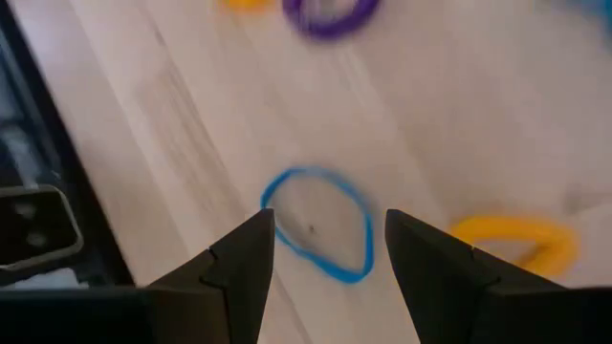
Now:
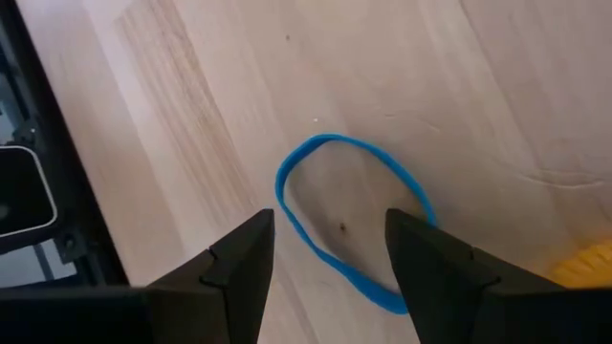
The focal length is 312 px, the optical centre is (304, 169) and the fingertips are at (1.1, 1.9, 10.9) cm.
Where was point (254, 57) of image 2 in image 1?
[243, 119]
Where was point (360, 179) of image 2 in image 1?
[322, 199]
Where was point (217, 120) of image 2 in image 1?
[216, 161]
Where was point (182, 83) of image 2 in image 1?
[188, 136]
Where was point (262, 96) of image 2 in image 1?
[250, 143]
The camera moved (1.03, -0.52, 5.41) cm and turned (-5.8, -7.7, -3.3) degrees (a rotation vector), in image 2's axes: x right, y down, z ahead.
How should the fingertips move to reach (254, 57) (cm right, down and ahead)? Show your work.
Match in image 1: (243, 119)
Lens distortion: small
Corrected for the turn = (243, 119) rotated by (5.8, 7.7, 3.3) degrees = (289, 85)
Disparity in x = 289 - 254 = 35 px
Pixels from centre = 289 - 304 = -15 px
Depth = (focal length × move right - pixels from centre × move ahead) / disparity = (312 × 1.03 - (-15) × 5.41) / 35 = (321.36 - (-81.15)) / 35 = 402.51 / 35 = 11.5 cm
Right of the camera = (x - centre x) × depth / focal length = (254 - 304) × 11.5 / 312 = -1.8 cm
Down from the camera = (y - centre y) × depth / focal length = (57 - 169) × 11.5 / 312 = -4.1 cm
Offset = (right, down, depth) - fingertips = (-1.8, -4.1, 11.5) - (1.1, 1.9, 10.9) = (-2.9, -6.0, 0.6) cm
Between the fingers? no
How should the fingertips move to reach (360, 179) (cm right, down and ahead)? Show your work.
Match in image 1: (322, 199)
Lens distortion: small
Corrected for the turn = (322, 199) rotated by (5.8, 7.7, 3.3) degrees = (364, 170)
Disparity in y = 170 - 179 = -9 px, too small to triangulate
Depth by eye ≈ 10.8 cm
Right of the camera = (x - centre x) × depth / focal length = (360 - 304) × 10.8 / 312 = 1.9 cm
Down from the camera = (y - centre y) × depth / focal length = (179 - 169) × 10.8 / 312 = 0.3 cm
Offset = (right, down, depth) - fingertips = (1.9, 0.3, 10.8) - (1.1, 1.9, 10.9) = (0.8, -1.6, -0.1) cm
Between the fingers? maybe
